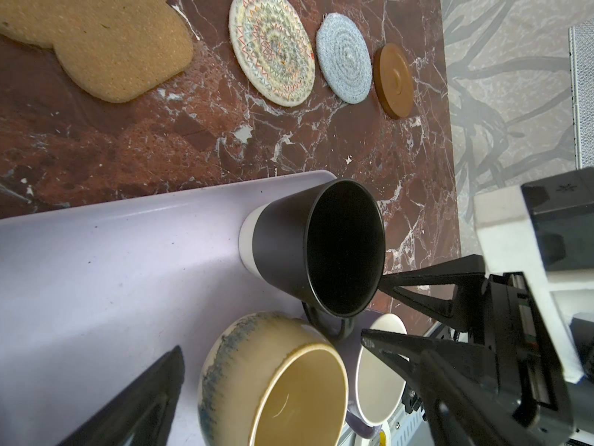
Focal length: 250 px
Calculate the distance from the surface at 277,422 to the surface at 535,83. Approx. 0.751 m
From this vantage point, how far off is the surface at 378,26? Approx. 0.396 m
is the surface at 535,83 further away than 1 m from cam Nope
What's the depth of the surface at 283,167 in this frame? Approx. 0.268 m
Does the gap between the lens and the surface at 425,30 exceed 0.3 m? Yep
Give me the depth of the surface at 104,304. Approx. 0.167 m
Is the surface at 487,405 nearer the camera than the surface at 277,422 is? Yep
